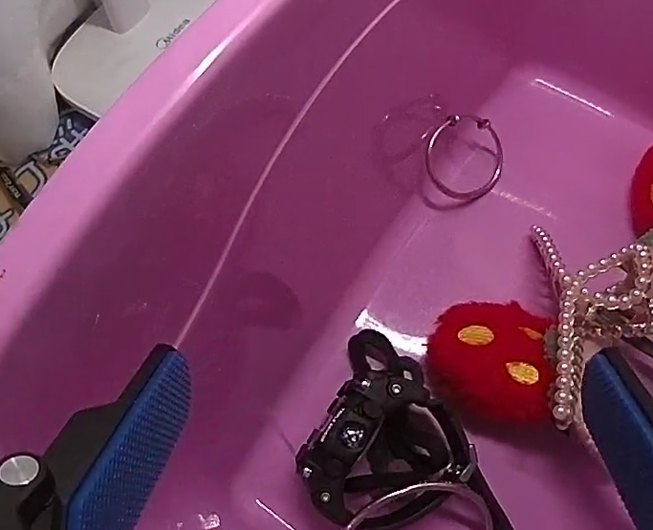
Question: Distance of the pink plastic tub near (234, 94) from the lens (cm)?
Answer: It's 12.6 cm away.

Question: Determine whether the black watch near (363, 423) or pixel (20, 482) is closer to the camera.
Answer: Pixel (20, 482), I think.

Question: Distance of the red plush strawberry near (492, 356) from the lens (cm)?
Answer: The camera is 23.4 cm from the red plush strawberry near (492, 356).

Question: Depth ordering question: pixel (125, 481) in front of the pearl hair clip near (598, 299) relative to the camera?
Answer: yep

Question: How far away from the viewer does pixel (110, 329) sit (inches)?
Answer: Roughly 4.9 in.

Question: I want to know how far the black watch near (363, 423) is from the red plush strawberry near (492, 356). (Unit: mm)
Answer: Roughly 62 mm.

